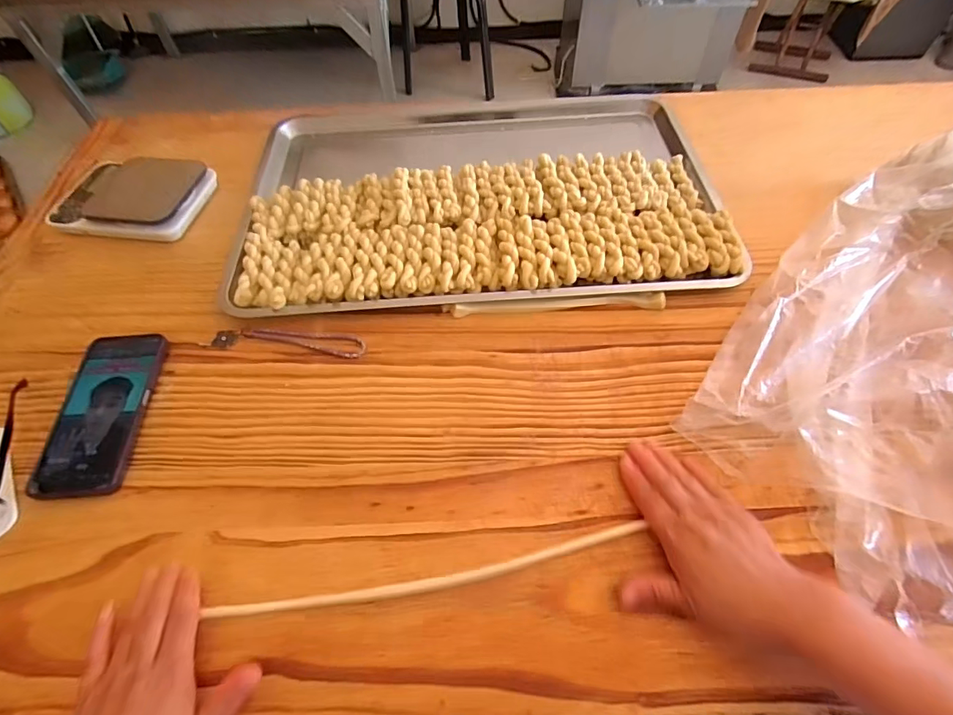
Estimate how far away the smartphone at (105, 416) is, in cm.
44.4
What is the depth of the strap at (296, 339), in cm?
49.3
